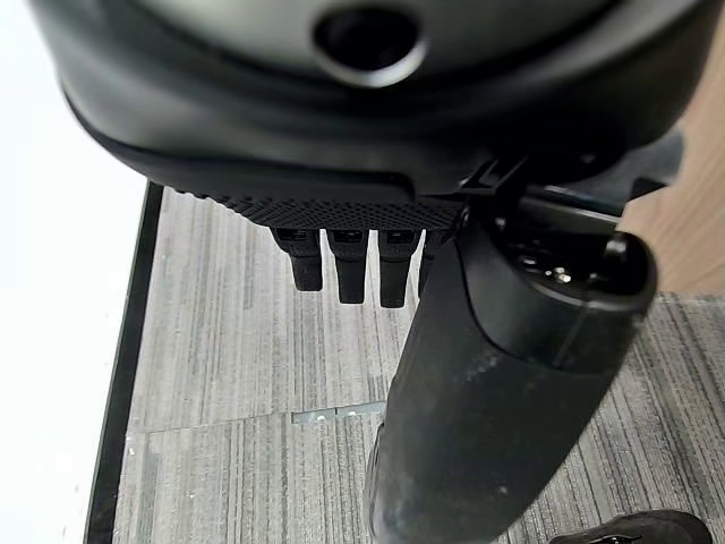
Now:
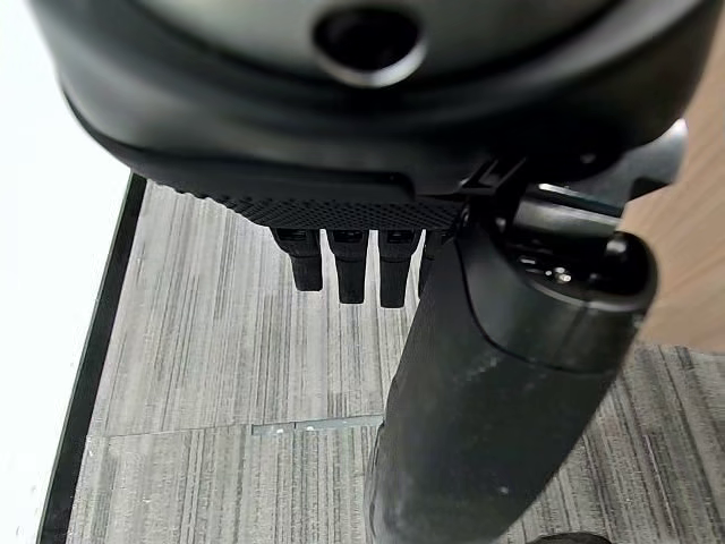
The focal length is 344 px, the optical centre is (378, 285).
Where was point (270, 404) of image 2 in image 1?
[308, 390]
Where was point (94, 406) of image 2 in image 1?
[131, 403]
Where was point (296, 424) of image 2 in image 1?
[337, 410]
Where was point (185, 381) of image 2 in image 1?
[220, 373]
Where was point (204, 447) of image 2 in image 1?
[245, 437]
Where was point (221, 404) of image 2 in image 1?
[258, 393]
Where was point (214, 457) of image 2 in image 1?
[256, 447]
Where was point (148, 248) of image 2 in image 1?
[173, 244]
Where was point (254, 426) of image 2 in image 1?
[294, 414]
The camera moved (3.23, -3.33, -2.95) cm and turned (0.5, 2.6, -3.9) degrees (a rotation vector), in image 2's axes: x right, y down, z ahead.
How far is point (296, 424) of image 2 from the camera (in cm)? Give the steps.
Match in image 1: (337, 410)
Lens distortion: small
Corrected for the turn = (337, 410) rotated by (-0.5, -2.6, 3.9) degrees = (312, 411)
Parallax in x = 312 − 296 = 16 px
Pixels from centre = 312 − 378 = -66 px
Depth = (focal length × move right − pixels from centre × move ahead) ÷ parallax = (344 × 3.23 − (-66) × (-2.95)) ÷ 16 = (1111.12 − 194.7) ÷ 16 = 916.42 ÷ 16 = 57.3 cm
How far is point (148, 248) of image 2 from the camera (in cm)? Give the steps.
Match in image 1: (173, 244)
Lens distortion: small
Corrected for the turn = (173, 244) rotated by (-0.5, -2.6, 3.9) degrees = (155, 231)
Parallax in y = 231 − 248 = -17 px
Pixels from centre = 231 − 285 = -54 px
Depth = (focal length × move down − pixels from centre × move ahead) ÷ parallax = (344 × (-3.33) − (-54) × (-2.95)) ÷ (-17) = (-1145.52 − 159.3) ÷ (-17) = -1304.82 ÷ (-17) = 76.8 cm
